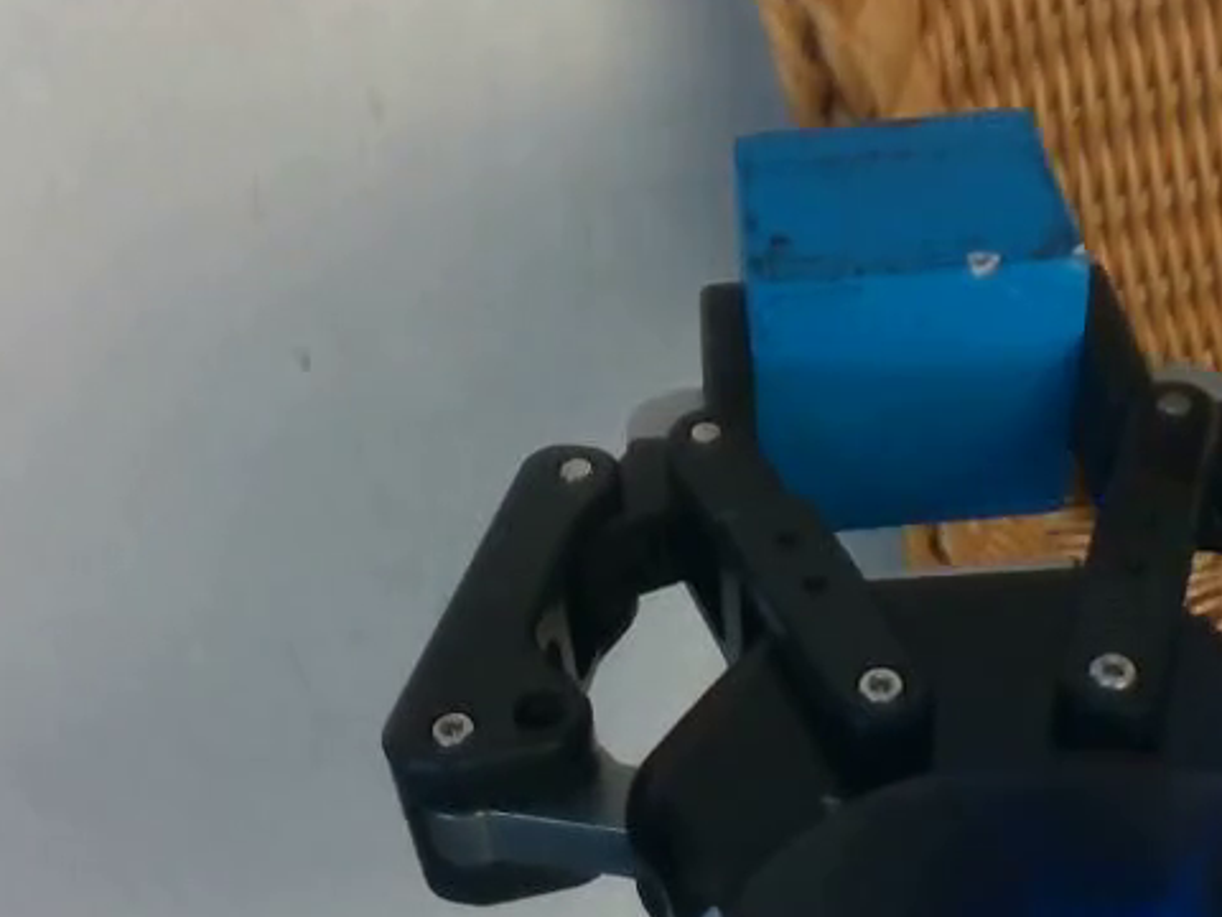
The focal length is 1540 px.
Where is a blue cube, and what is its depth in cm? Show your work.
Location: (910, 306)
Edge pixels: (751, 338), (1088, 306)
Size in pixels = sqrt((1088 - 751)^2 + (338 - 306)^2) = 339 px
Real size ≈ 4.2 cm
Distance = focal length * real size / size in pixels = 1540 * 4.2 / 339 = 19.1 cm
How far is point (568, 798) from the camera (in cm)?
14.9
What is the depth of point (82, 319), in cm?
37.3
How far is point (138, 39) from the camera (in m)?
0.336
